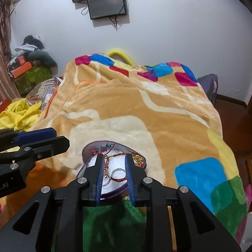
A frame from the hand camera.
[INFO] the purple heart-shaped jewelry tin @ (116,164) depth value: 0.171 metres.
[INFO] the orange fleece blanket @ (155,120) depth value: 0.253 metres.
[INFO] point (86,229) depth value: 0.107 metres.
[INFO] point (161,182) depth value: 0.160 metres.
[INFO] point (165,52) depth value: 1.100 metres.
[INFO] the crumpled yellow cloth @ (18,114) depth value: 0.434 metres.
